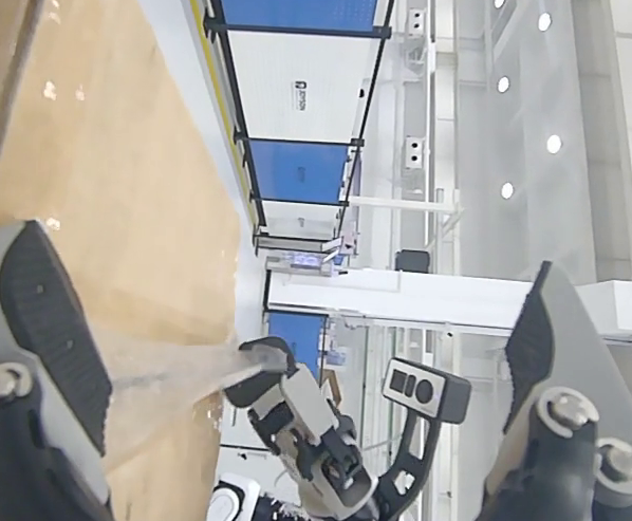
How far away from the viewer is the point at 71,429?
0.271 ft

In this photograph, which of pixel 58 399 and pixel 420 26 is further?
pixel 420 26

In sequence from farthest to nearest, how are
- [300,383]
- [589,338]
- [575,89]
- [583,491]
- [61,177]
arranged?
[575,89], [300,383], [61,177], [589,338], [583,491]

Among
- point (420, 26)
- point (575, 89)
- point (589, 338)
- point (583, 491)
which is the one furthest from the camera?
point (420, 26)

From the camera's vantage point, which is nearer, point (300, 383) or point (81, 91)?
point (81, 91)

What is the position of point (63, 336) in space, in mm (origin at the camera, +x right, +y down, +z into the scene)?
(-49, 15, 95)

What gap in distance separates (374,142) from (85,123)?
6.547m

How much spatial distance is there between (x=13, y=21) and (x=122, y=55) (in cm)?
4.8

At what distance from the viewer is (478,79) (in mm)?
6746

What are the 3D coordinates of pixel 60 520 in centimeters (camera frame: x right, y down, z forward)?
(-3.5, 3.6, 6.6)

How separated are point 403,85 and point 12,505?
6939 millimetres

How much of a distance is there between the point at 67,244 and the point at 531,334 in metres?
0.111

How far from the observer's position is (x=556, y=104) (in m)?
5.719

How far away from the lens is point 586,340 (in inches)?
3.85

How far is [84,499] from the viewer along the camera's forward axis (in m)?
0.070

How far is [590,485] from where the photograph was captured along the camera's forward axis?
0.246ft

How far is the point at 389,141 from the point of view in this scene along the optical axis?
6500mm

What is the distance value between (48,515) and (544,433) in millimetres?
73

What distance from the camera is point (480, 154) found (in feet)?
21.792

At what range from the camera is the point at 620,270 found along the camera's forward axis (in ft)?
16.657

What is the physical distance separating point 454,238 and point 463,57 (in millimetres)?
2438

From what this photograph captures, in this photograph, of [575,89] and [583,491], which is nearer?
[583,491]

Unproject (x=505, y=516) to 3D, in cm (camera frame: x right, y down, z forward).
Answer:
(2.6, 3.5, 7.2)
